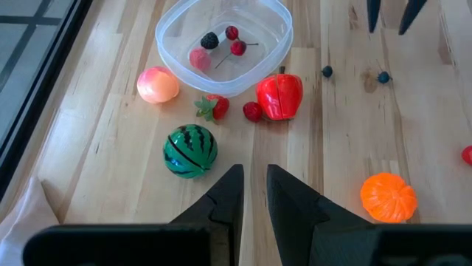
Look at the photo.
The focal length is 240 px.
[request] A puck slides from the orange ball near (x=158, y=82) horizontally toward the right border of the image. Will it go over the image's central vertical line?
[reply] yes
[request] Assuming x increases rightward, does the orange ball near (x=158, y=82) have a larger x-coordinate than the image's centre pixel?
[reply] no
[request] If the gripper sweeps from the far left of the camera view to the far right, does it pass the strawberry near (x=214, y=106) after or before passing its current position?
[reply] before
